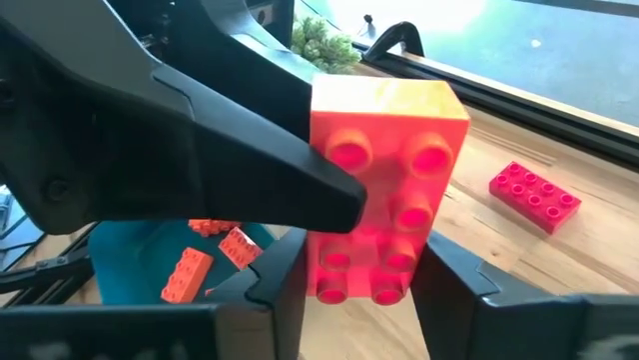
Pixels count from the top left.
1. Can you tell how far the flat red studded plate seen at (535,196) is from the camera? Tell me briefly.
Estimated at 282 millimetres.
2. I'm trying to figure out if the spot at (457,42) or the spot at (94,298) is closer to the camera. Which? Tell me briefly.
the spot at (94,298)
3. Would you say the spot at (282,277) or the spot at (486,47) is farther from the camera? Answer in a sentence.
The spot at (486,47) is the farther one.
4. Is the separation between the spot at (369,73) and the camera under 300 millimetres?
nope
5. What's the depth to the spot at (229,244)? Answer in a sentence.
I'd say 382 millimetres.
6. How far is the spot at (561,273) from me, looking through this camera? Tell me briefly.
Somewhere near 263 millimetres.
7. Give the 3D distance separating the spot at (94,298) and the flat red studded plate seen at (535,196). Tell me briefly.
About 567 millimetres.
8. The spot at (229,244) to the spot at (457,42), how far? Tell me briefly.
roughly 1712 millimetres
